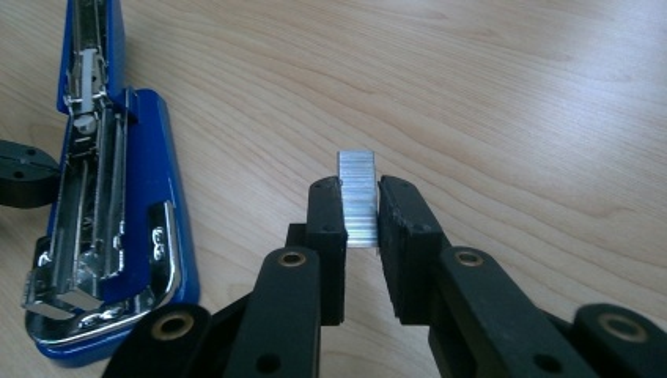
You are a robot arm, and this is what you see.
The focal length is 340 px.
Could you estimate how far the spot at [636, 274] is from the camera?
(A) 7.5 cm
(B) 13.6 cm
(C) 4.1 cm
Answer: (B)
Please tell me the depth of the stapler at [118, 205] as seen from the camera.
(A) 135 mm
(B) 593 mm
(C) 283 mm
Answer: (A)
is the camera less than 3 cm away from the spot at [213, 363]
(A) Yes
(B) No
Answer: (B)
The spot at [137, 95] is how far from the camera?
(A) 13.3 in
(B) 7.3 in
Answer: (B)
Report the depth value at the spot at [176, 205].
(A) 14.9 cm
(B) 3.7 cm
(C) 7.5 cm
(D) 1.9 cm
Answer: (A)
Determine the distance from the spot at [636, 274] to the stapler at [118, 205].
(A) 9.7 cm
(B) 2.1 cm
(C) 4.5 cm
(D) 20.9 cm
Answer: (D)
